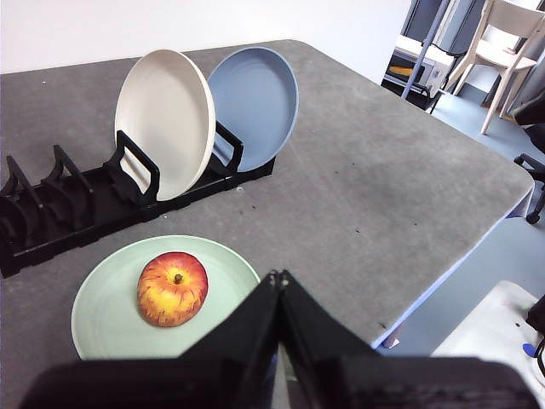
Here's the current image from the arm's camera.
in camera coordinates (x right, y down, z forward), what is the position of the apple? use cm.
(-10.5, 7.9, 38.7)

